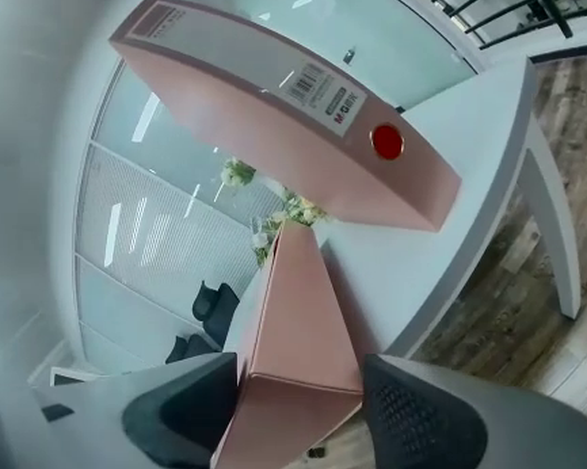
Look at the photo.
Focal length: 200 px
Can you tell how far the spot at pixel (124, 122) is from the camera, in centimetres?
116 centimetres
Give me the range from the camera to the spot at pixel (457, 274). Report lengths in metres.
0.13 metres
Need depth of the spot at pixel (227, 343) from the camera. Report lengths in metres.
0.82 metres
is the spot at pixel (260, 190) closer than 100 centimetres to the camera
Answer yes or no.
no
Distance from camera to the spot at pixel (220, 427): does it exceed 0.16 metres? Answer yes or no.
no
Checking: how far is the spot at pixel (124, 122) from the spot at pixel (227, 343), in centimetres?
165 centimetres
